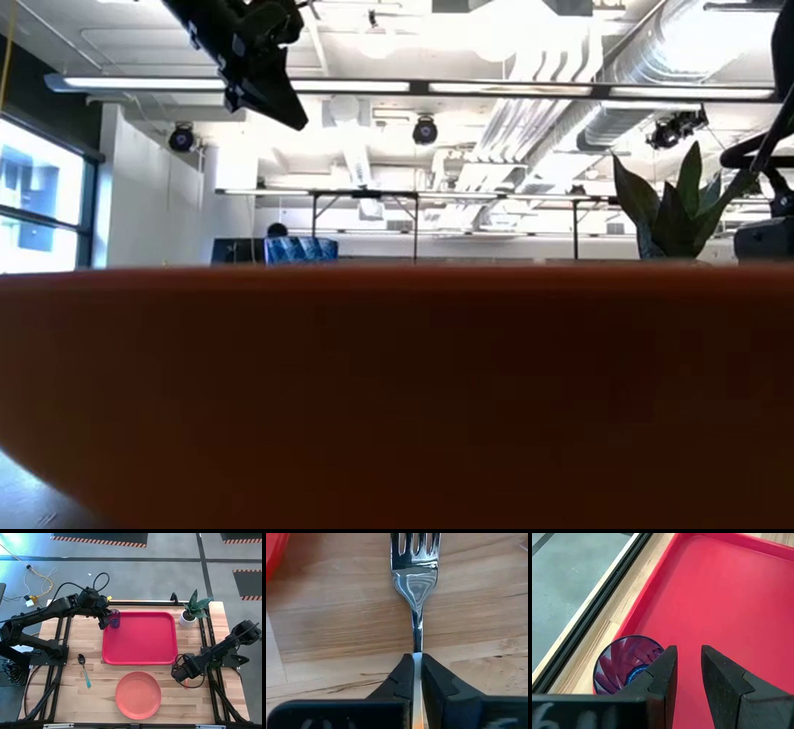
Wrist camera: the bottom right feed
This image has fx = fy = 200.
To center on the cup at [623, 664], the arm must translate left.
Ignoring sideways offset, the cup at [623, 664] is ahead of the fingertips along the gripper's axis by 12 cm.
